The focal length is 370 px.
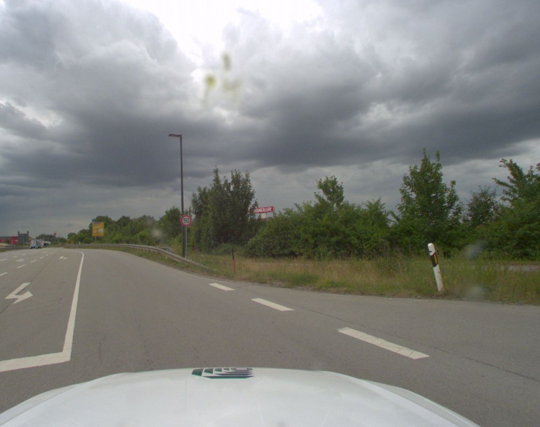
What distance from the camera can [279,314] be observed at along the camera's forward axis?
681 cm

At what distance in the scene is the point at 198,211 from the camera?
32916 mm

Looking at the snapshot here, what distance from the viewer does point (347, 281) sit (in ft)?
34.0

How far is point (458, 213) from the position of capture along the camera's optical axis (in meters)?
20.1

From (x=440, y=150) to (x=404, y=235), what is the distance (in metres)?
4.91

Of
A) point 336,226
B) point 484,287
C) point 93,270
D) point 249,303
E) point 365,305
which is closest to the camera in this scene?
point 365,305

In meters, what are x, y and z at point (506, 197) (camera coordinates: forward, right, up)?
(19.92, 11.23, 0.74)

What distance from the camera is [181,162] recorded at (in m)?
20.0

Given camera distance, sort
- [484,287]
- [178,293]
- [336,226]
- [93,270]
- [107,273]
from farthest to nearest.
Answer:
[336,226] > [93,270] > [107,273] > [178,293] > [484,287]

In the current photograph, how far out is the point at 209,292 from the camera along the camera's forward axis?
9.36 m

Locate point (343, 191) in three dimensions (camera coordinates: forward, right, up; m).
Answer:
(20.95, 3.79, 1.15)

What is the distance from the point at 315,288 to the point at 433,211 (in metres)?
11.7

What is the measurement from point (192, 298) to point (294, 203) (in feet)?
43.9

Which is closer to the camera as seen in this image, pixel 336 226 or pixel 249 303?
pixel 249 303

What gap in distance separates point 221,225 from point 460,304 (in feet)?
68.3

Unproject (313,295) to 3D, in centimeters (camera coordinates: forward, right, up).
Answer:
(850, 91, -183)

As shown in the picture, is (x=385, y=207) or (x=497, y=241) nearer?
(x=497, y=241)

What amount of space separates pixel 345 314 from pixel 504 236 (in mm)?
13879

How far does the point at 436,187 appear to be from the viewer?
63.1 ft

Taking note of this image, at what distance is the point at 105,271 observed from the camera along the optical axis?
1619 cm

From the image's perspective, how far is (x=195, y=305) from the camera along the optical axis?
767 centimetres

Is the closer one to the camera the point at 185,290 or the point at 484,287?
the point at 484,287

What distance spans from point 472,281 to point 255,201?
18.7m
